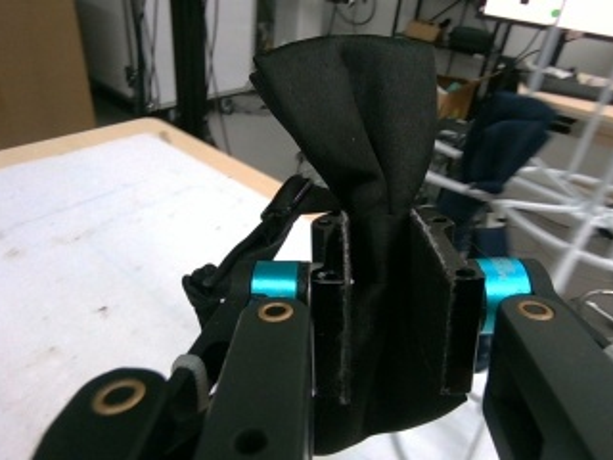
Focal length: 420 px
Q1. How far does the camera sit from the black cloth near (370,135) (mm)?
A1. 106 mm.

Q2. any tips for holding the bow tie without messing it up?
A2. grip it gently and don't crease the fabric

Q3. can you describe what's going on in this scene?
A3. a gripper with black jaws and shiny teal parts is holding a black bow tie with a strap hanging off to the side. behind it is a white table with a light wood edge. the background is a cluttered room with white metal rods, cables, a cardboard box and some dark blue fabric.

Q4. Please estimate how far the spot at (240,198) lies from the black cloth near (370,135). Give it in mm.
A4. 455 mm.

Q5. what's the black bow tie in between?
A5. the two gripper jaws

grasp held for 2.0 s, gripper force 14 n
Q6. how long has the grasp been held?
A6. 2.0 s

